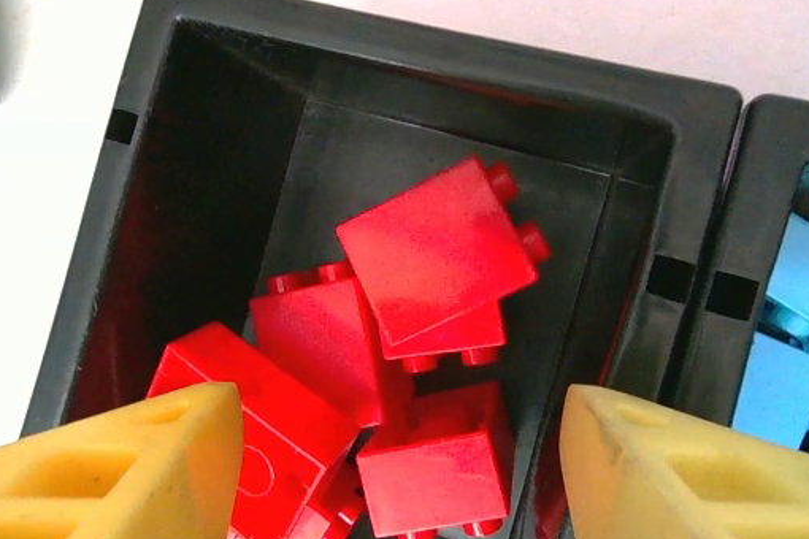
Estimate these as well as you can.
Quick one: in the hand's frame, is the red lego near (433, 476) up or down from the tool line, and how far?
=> 4.8 centimeters down
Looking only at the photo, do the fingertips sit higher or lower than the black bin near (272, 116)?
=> lower
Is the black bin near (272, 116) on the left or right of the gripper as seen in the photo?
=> left
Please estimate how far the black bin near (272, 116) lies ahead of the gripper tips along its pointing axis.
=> 10.6 centimeters
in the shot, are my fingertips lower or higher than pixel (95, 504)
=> higher
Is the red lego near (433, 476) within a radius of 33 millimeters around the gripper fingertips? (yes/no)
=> no
